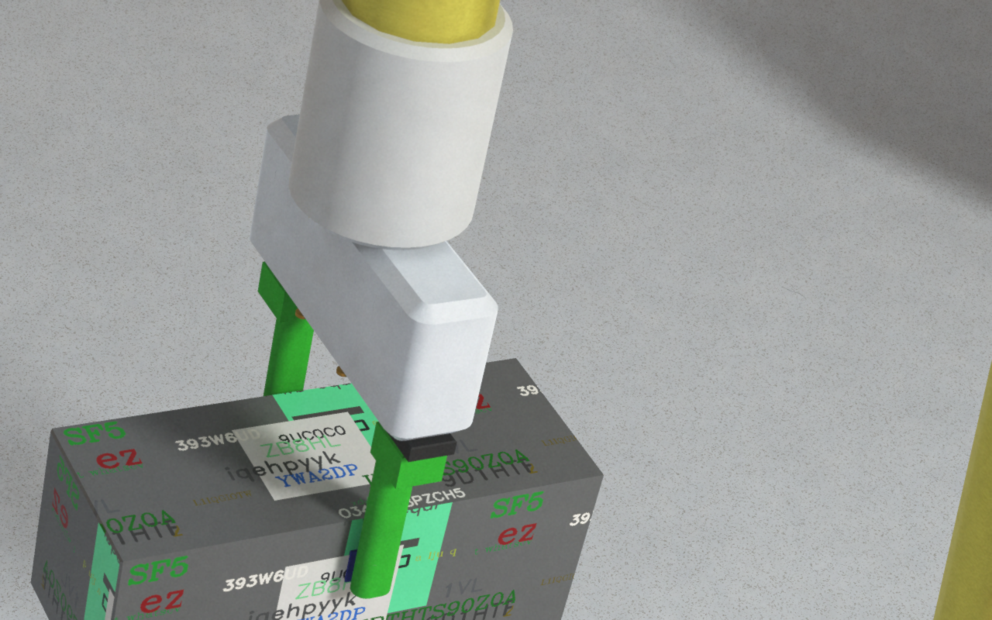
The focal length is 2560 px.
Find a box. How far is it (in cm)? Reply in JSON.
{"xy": [299, 510], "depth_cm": 86.9}
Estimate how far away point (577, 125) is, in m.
1.83
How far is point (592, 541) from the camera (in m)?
1.44
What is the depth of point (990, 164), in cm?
188.4
